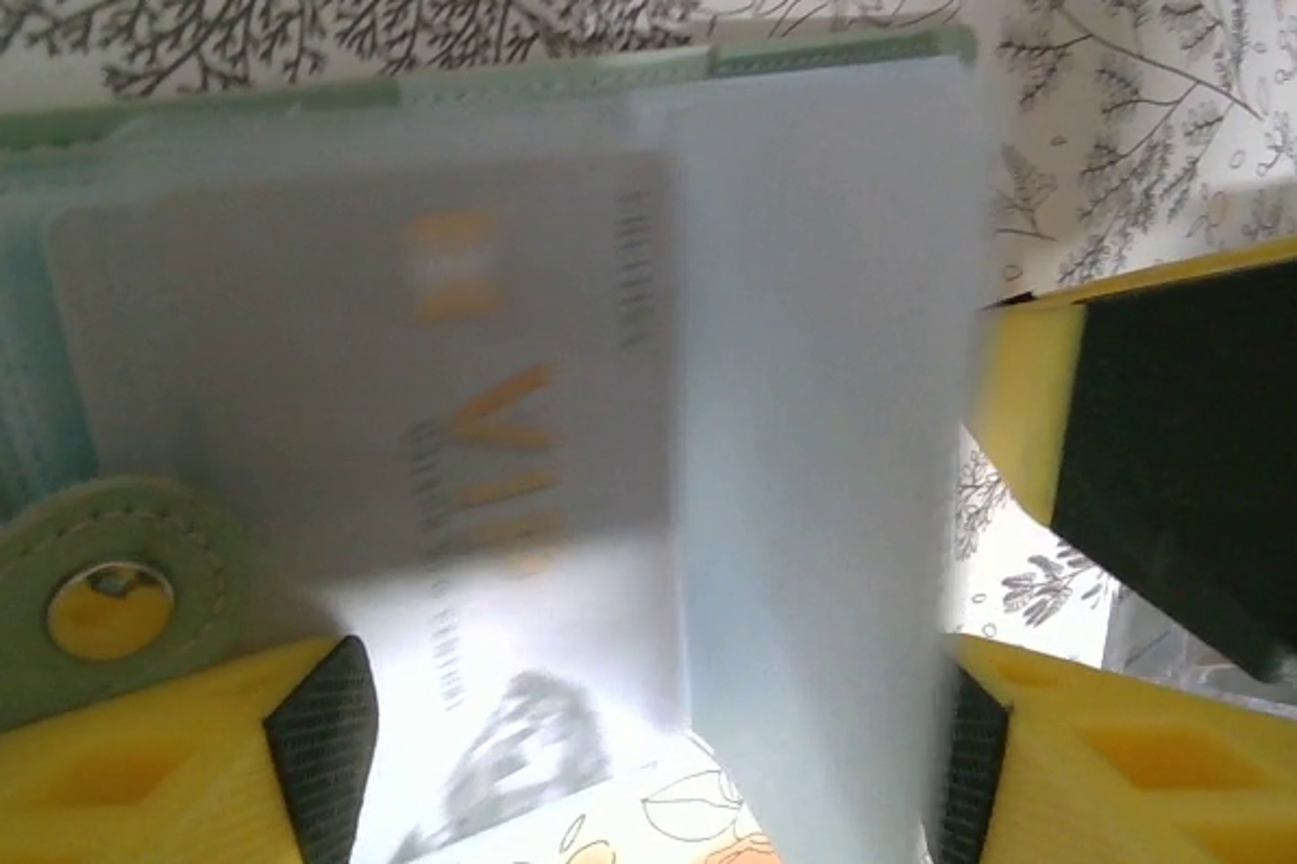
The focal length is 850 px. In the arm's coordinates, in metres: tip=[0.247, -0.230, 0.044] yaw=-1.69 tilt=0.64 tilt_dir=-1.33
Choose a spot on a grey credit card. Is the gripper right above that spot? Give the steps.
Grey credit card: at (353, 364)
Going straight down, the gripper lands at: (533, 589)
Offset right in the image: about -0.021 m
Offset up in the image: about 0.035 m
Image right, in the arm's axes = (cos(yaw), sin(yaw)) = (cos(-1.69), sin(-1.69)) = (-0.119, -0.993)
Image up, in the arm's axes = (-sin(yaw), cos(yaw)) = (0.993, -0.119)
Move = offset right * image right + offset up * image up = -0.021 * (-0.119, -0.993) + 0.035 * (0.993, -0.119) = (0.037, 0.017) m
New position = tip + move = (0.247, -0.230) + (0.037, 0.017) = (0.284, -0.213) m
Distance to move = sqrt(0.037^2 + 0.017^2) = 0.041 m
Lined up (within 0.02 m)? 0.041 >= 0.02, so no
